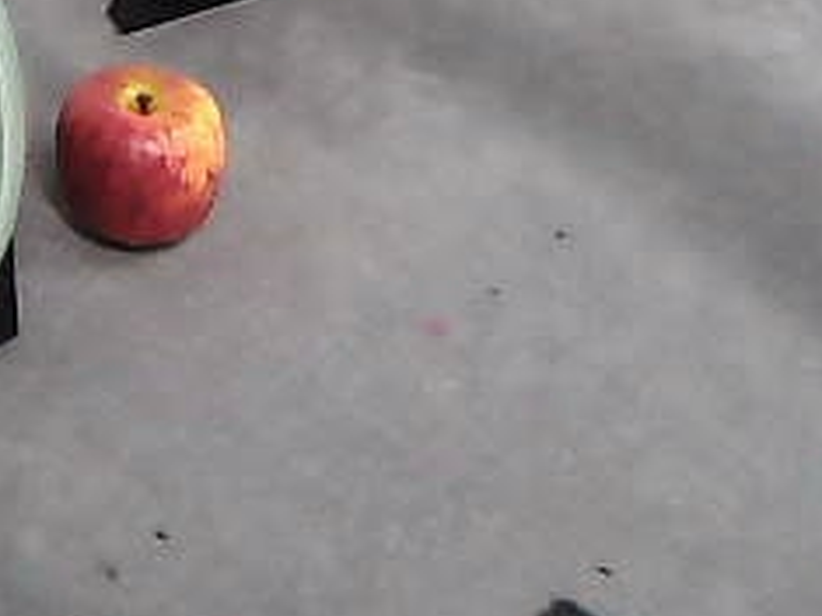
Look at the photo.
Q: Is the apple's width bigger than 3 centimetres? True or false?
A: true
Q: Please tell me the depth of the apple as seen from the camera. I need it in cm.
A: Around 66.1 centimetres.
